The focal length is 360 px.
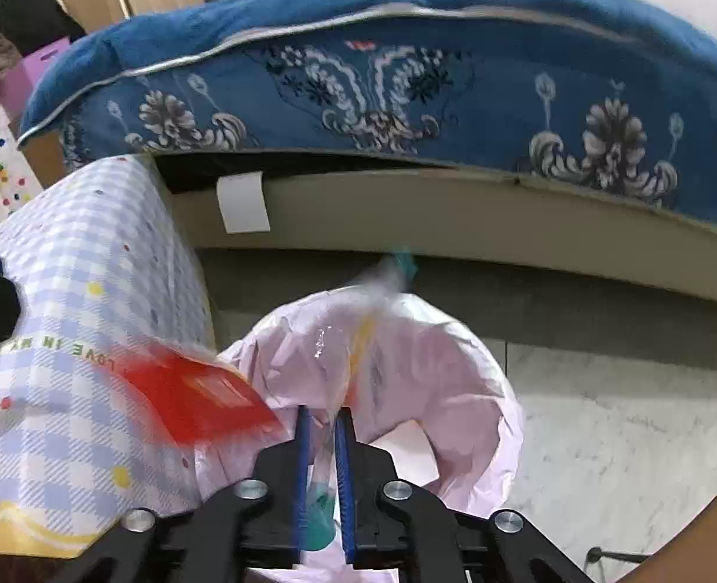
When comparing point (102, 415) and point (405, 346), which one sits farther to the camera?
point (405, 346)

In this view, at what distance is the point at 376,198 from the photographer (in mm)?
523

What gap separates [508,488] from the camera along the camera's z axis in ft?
0.689

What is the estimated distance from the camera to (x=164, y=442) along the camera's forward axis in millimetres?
220

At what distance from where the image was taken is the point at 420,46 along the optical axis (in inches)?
12.65

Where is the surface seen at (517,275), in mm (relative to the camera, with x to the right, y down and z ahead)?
(342, -41, 726)

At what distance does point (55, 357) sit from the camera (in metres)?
0.167

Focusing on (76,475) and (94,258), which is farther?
(94,258)

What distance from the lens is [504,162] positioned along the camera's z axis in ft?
1.324

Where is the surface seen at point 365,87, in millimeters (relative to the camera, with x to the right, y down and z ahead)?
(14, -236, 371)

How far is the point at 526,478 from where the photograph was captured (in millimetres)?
449

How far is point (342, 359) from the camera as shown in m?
0.382

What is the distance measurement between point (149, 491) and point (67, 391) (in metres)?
0.083

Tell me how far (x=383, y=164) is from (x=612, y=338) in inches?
21.63

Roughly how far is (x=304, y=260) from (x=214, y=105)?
44.7 centimetres

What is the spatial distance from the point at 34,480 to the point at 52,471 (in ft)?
0.041

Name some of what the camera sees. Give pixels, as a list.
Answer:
- blurred red wrapper (198, 394)
- brown chair seat (697, 565)

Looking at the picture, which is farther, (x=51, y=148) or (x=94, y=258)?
(x=51, y=148)
